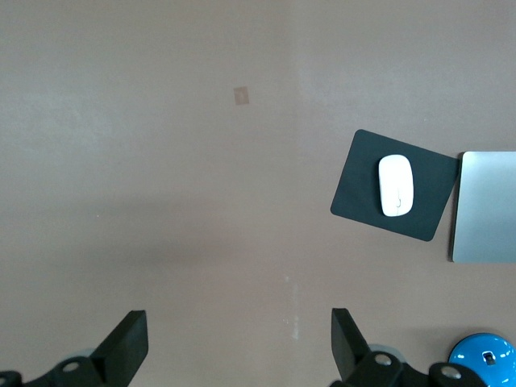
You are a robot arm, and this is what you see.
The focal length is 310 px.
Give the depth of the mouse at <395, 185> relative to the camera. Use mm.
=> About 554 millimeters from the camera.
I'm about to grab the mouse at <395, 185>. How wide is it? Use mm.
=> My estimate is 60 millimeters.
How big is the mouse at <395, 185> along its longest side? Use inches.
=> I'd put the mouse at <395, 185> at 4.4 inches.
